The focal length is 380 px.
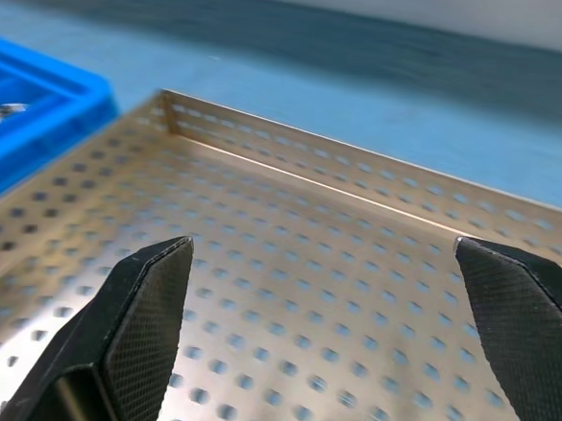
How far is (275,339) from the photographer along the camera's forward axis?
192 mm

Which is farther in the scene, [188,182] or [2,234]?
[188,182]

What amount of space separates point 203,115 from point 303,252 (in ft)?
0.445

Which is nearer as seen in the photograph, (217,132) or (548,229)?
(548,229)

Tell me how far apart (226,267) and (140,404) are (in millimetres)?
157

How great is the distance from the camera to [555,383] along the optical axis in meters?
0.064

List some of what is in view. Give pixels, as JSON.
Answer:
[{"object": "blue tray", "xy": [43, 112]}]

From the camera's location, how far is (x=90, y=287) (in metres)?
0.215

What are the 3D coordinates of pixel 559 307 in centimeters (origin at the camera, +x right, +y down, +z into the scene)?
(4.8, 1.7, 6.5)

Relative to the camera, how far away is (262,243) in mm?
235

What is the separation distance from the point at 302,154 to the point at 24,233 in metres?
0.182

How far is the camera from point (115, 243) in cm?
23.7

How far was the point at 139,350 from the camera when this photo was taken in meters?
0.067

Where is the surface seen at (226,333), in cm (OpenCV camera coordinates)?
(-2.8, 6.3, 19.4)

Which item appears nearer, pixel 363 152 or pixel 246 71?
pixel 363 152

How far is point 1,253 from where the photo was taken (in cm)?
21.4

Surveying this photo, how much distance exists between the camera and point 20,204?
219 millimetres

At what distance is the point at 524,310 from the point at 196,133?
27.0 centimetres
